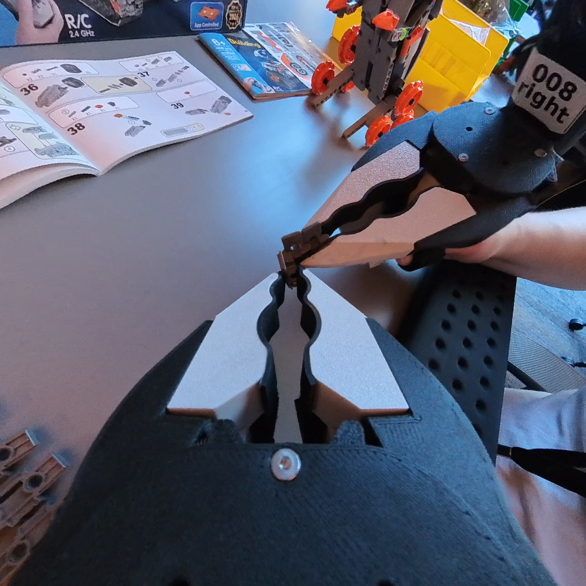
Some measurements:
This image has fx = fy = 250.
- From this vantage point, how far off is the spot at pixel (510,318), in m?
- 0.246 meters.
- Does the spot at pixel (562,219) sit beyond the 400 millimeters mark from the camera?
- No.
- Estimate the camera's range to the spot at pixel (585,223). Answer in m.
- 0.245 meters.
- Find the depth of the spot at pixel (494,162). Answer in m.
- 0.142 meters.
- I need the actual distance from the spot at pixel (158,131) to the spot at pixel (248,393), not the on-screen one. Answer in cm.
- 26.2 centimeters.
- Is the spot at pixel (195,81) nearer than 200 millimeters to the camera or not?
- No.
